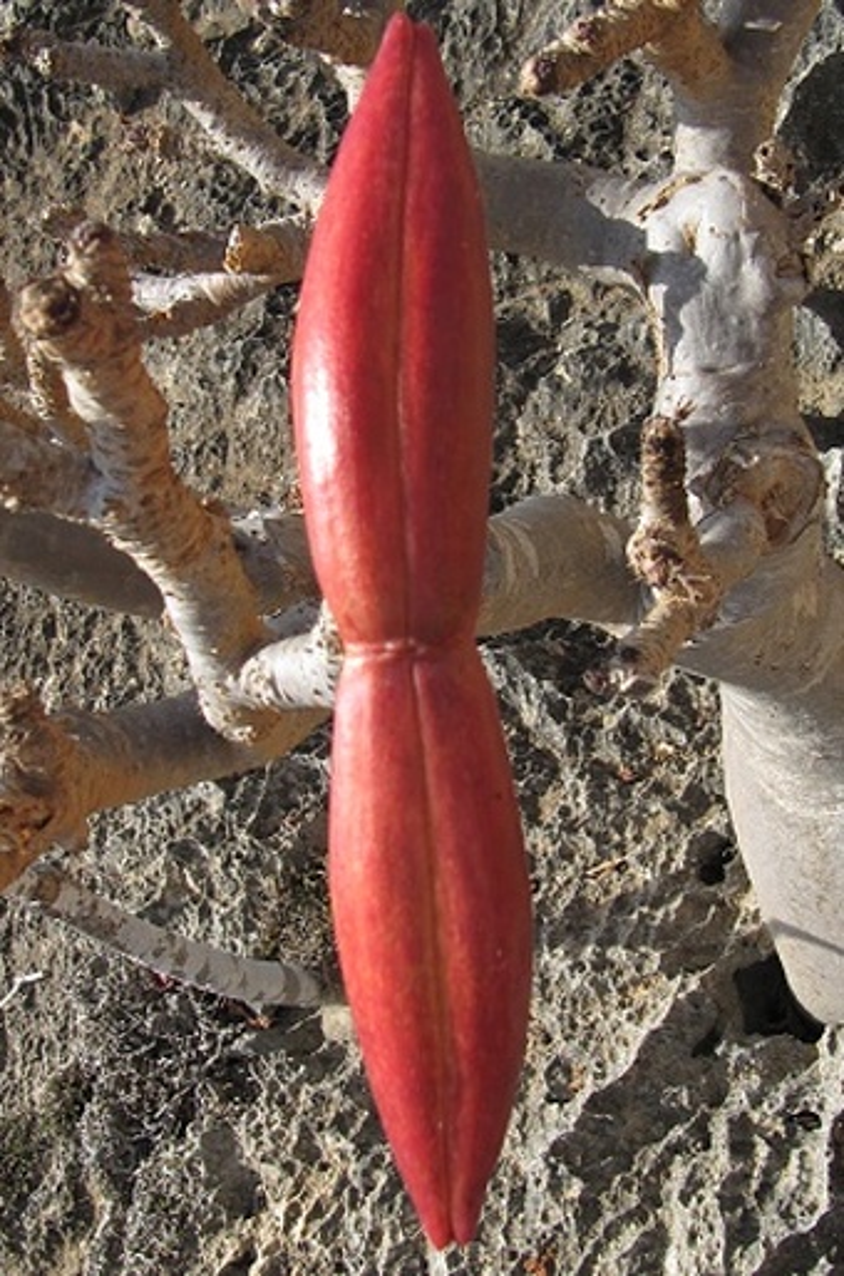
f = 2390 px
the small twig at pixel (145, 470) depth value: 51 cm
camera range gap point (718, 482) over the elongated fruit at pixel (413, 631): 20 cm
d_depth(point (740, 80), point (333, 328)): 25 cm
